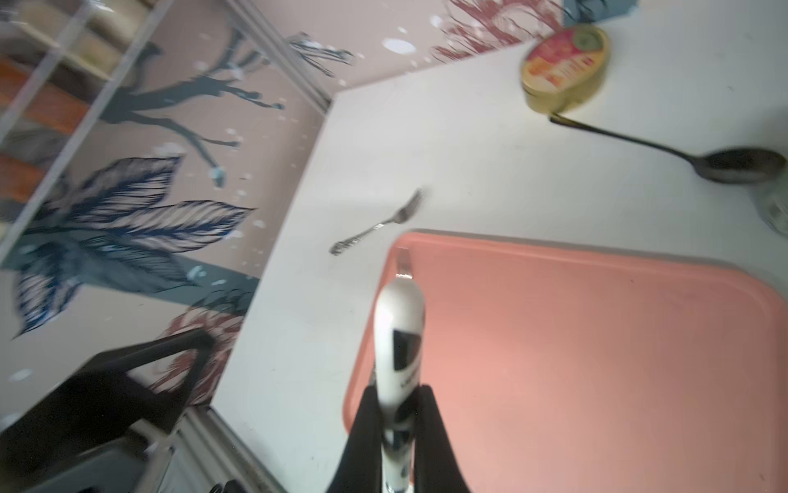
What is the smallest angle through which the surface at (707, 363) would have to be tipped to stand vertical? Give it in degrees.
89
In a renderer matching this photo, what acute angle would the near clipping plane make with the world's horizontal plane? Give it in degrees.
39
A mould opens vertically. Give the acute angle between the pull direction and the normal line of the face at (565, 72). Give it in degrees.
3
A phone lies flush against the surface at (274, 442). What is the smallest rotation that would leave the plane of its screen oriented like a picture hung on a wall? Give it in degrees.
90
